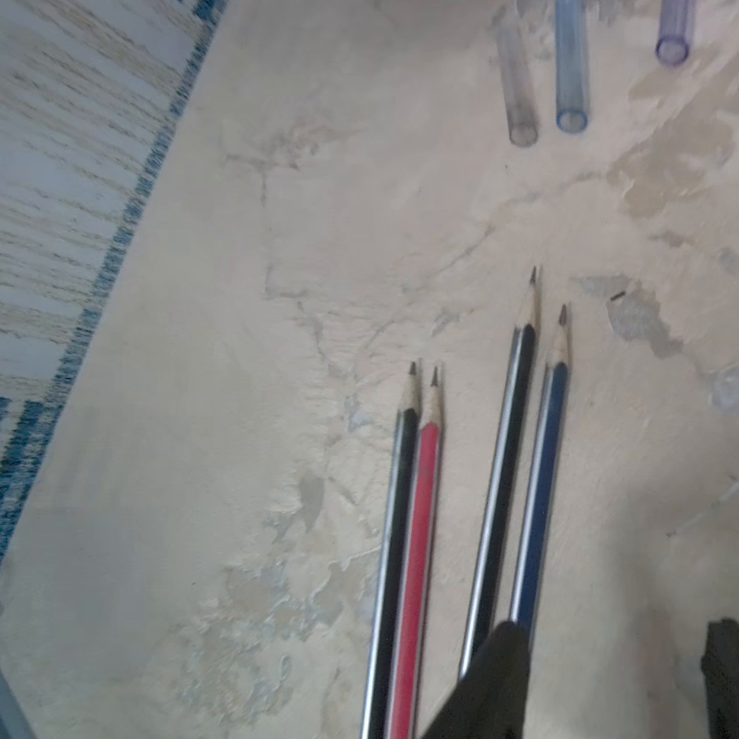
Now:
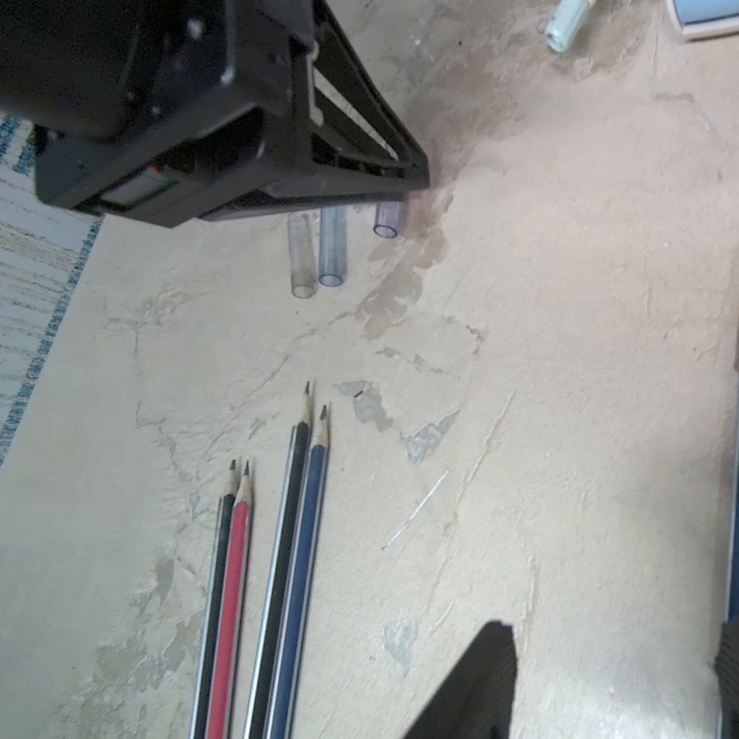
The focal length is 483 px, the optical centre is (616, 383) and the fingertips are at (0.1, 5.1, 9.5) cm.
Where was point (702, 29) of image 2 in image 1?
out of view
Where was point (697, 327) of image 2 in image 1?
out of view
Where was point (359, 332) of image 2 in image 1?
[616, 204]
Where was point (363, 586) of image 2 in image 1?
[633, 583]
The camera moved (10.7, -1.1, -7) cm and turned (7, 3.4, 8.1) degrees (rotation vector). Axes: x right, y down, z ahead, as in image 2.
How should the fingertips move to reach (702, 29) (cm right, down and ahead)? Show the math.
Same point in image 1: out of view, so can't triangulate
Depth by eye ~ 18.3 cm
Right of the camera ~ 3.3 cm
Down from the camera ~ -12.5 cm
From the fingertips = (right, down, depth) - fingertips = (3.3, -12.5, 18.3) - (0.1, 5.1, 9.5) = (3.2, -17.6, 8.8) cm
If I closed now, would that point be between the fingertips? no
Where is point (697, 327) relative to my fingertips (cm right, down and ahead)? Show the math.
Same point in image 1: out of view, so can't triangulate
Depth by eye ~ 16.6 cm
Right of the camera = (x - centre x) * depth / focal length = (697 - 616) * 16.6 / 483 = 2.8 cm
Down from the camera = (y - centre y) * depth / focal length = (327 - 383) * 16.6 / 483 = -1.9 cm
From the fingertips = (right, down, depth) - fingertips = (2.8, -1.9, 16.6) - (0.1, 5.1, 9.5) = (2.7, -7.0, 7.1) cm
If I closed now, would that point be between the fingertips? no
